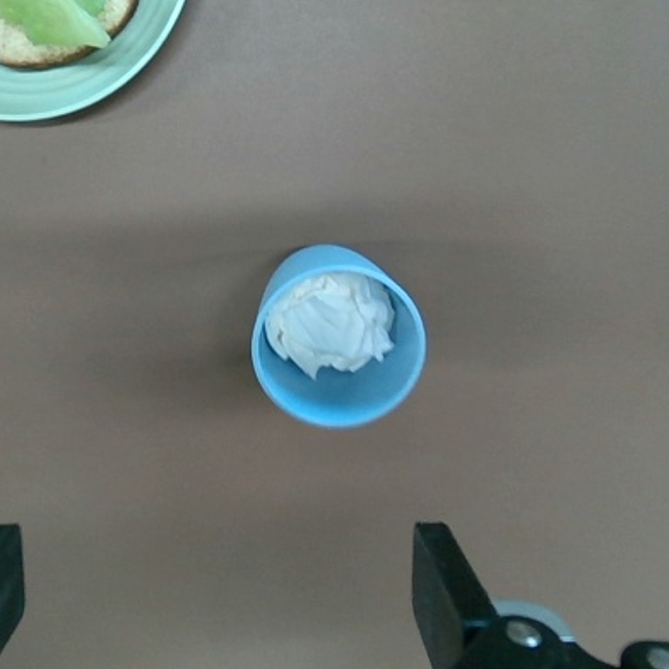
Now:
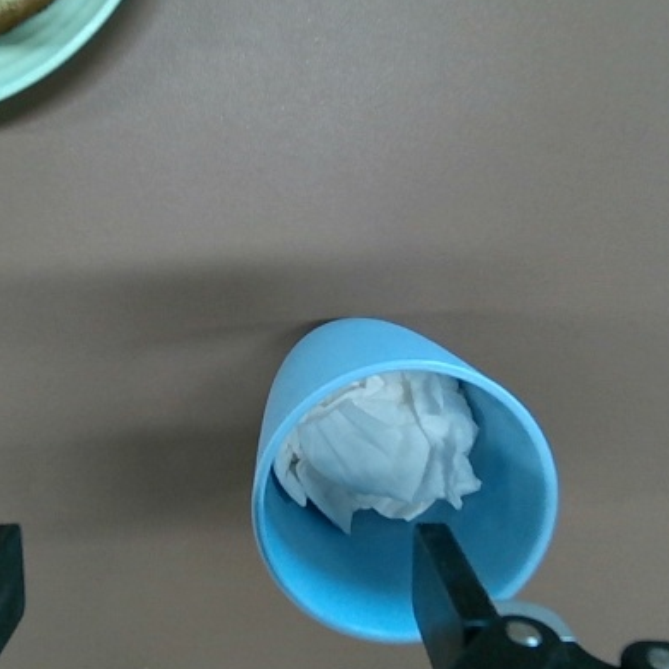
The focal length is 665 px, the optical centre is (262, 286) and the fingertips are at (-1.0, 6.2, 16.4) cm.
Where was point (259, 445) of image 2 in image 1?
[256, 323]
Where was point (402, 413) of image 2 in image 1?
[348, 303]
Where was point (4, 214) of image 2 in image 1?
[87, 179]
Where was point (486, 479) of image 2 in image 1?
[397, 342]
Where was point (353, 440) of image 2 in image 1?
[317, 321]
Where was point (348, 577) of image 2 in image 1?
[312, 399]
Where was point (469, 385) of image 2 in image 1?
[387, 287]
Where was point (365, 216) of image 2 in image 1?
[330, 175]
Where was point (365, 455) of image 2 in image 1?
[324, 330]
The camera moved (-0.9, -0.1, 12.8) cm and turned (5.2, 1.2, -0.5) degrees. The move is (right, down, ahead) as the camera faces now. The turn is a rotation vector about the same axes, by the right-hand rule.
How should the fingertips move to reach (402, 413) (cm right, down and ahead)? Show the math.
Same point in image 1: (348, 303)
Lens distortion: small
Without the rotation = (348, 303) rotated by (-5.2, -1.2, 0.5) degrees = (334, 364)
Disparity in x = 334 - 402 = -68 px
Pixels from centre = 334 - 262 = 72 px
Depth = (focal length * move right - pixels from centre * move ahead) / disparity = (665 * (-0.9) - 72 * 12.8) / (-68) = (-598.5 - 921.6) / (-68) = -1520.1 / (-68) = 22.4 cm
Right of the camera = (x - centre x) * depth / focal length = (402 - 262) * 22.4 / 665 = 4.7 cm
Down from the camera = (y - centre y) * depth / focal length = (413 - 286) * 22.4 / 665 = 4.3 cm
From the fingertips = (right, down, depth) - fingertips = (4.7, 4.3, 22.4) - (-1.0, 6.2, 16.4) = (5.7, -1.9, 6.0) cm
If I closed now, would that point be between the fingertips? no
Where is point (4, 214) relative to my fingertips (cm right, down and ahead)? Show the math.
Same point in image 1: (87, 179)
Lens distortion: small
Without the rotation = (87, 179) rotated by (-5.2, -1.2, 0.5) degrees = (75, 238)
Disparity in x = 75 - 4 = 71 px
Pixels from centre = 75 - 262 = -187 px
Depth = (focal length * move right - pixels from centre * move ahead) / disparity = (665 * (-0.9) - (-187) * 12.8) / 71 = (-598.5 - (-2393.6)) / 71 = 1795.1 / 71 = 25.3 cm
Right of the camera = (x - centre x) * depth / focal length = (4 - 262) * 25.3 / 665 = -9.8 cm
Down from the camera = (y - centre y) * depth / focal length = (214 - 286) * 25.3 / 665 = -2.7 cm
From the fingertips = (right, down, depth) - fingertips = (-9.8, -2.7, 25.3) - (-1.0, 6.2, 16.4) = (-8.8, -8.9, 8.9) cm
If I closed now, would that point be between the fingertips? no
